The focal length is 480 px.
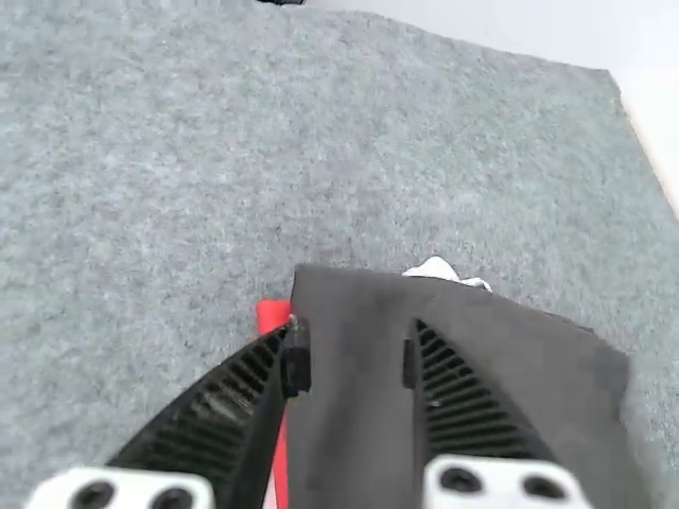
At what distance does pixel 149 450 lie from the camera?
0.08 m

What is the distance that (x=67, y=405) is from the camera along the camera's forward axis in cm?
18.9

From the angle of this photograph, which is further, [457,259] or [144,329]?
[457,259]

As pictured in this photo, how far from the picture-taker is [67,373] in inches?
7.60

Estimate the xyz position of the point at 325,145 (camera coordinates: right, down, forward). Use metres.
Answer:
(-0.002, -0.064, 0.297)

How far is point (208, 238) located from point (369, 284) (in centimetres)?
8.4

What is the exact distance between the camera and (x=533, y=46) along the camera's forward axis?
0.56 metres

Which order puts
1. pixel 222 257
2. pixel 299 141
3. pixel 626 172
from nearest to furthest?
pixel 222 257 < pixel 299 141 < pixel 626 172

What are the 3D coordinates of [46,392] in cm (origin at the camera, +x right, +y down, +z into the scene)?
(-10.9, 5.5, 18.8)

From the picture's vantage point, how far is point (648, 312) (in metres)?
0.38

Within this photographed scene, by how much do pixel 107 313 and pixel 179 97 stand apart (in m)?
0.12

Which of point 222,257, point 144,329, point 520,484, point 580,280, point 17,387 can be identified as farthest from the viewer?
point 580,280

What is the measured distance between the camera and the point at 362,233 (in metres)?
0.28

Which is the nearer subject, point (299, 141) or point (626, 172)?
point (299, 141)

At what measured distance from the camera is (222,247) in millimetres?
242

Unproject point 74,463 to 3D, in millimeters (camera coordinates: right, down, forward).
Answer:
(-96, 81, 183)

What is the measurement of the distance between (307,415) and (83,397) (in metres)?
0.09

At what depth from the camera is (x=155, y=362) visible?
209mm

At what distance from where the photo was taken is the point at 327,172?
290 mm

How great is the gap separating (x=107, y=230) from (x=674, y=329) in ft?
1.38

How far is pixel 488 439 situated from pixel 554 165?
360 millimetres

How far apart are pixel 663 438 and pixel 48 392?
38.1cm

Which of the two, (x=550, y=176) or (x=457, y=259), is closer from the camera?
(x=457, y=259)
